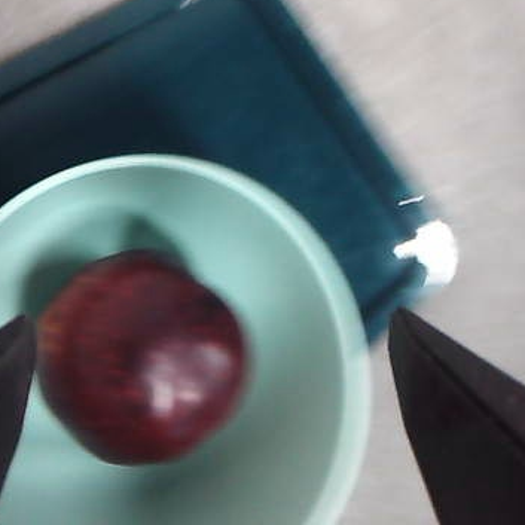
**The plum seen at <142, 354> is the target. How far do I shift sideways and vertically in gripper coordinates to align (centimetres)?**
left 2.0 cm, down 3.7 cm

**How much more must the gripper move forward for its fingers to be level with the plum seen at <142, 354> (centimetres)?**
4.4 cm

